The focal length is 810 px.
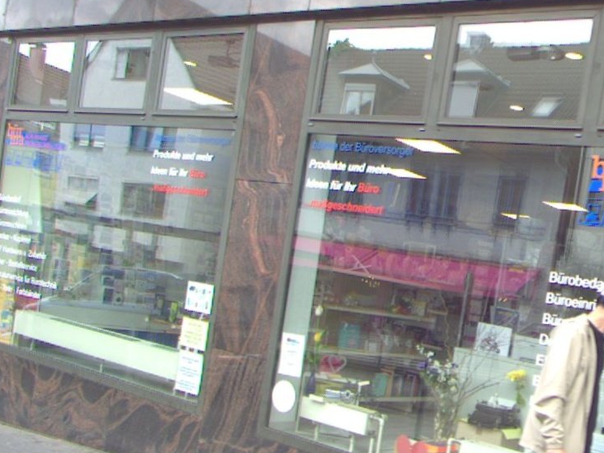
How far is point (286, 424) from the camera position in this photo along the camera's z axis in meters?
5.97

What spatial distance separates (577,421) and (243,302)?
3045 mm

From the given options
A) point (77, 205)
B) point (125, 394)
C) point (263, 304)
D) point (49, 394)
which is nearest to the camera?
point (263, 304)

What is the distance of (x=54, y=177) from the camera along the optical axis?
29.5 ft

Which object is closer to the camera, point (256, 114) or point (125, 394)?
point (256, 114)

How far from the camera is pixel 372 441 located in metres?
5.26

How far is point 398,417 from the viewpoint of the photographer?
7.49 meters

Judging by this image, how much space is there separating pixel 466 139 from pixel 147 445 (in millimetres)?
3519

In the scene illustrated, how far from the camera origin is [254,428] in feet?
19.2

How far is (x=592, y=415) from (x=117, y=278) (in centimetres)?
656

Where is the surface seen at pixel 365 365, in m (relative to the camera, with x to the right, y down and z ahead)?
(0.58, 1.26, 7.67)

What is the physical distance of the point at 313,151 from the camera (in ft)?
19.7

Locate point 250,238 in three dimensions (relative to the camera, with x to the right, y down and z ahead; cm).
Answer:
(-35, 9, 609)

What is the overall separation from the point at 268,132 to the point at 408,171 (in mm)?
5697

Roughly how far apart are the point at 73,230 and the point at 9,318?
1.05m

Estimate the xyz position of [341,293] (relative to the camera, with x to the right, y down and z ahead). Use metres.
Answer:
(0.36, 0.57, 7.41)

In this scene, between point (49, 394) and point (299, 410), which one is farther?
point (49, 394)

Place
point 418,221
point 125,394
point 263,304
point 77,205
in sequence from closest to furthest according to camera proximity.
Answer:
point 263,304 < point 125,394 < point 77,205 < point 418,221

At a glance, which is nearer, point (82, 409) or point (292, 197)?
point (292, 197)

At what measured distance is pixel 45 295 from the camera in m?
8.62

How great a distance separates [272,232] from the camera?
5978 mm

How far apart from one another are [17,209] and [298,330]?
3.95 meters

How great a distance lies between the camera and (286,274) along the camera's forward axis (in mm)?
5763
